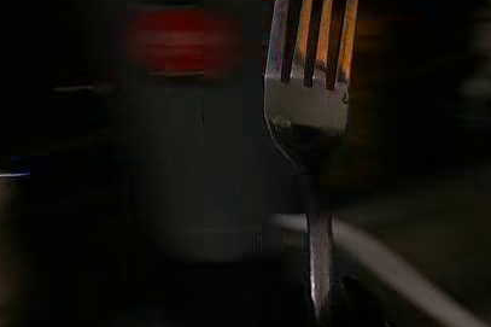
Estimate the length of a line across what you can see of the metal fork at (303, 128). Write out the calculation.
Real size ≈ 1.8 cm
Edges: (268, 125), (342, 132)
Size in the image = √((342 - 268)² + (132 - 125)²) = 74 px
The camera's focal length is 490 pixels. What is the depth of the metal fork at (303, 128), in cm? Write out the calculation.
Distance = focal length × real size / size in the image = 490 × 1.8 / 74 = 11.9 cm
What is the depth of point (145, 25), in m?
0.26
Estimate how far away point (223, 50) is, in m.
0.27
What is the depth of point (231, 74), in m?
0.28
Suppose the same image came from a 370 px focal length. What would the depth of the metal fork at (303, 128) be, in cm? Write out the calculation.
Distance = focal length × real size / size in the image = 370 × 1.8 / 74 = 9.0 cm
